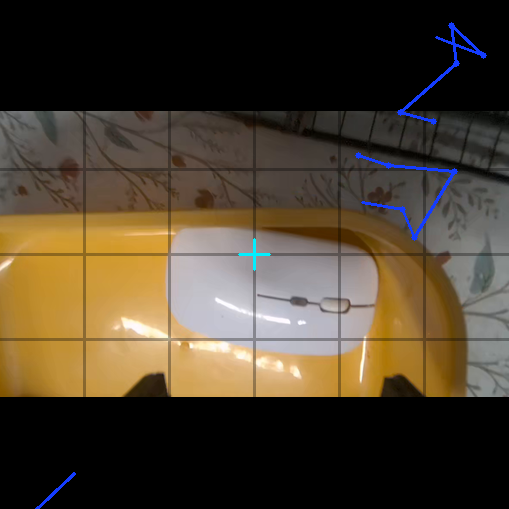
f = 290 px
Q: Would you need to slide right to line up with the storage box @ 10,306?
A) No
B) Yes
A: A
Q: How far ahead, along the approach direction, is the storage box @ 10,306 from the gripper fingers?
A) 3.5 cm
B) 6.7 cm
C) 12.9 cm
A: B
